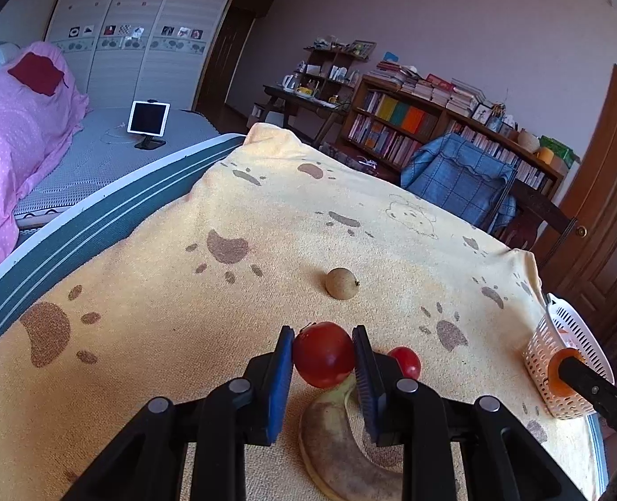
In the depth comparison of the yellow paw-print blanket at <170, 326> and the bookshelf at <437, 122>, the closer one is the yellow paw-print blanket.
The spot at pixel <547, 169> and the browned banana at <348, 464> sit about 152.7 cm from each other.
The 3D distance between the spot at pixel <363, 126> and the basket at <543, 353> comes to 208.1 cm.
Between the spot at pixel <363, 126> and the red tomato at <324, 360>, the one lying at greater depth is the spot at pixel <363, 126>.
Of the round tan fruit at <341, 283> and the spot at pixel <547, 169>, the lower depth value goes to the round tan fruit at <341, 283>.
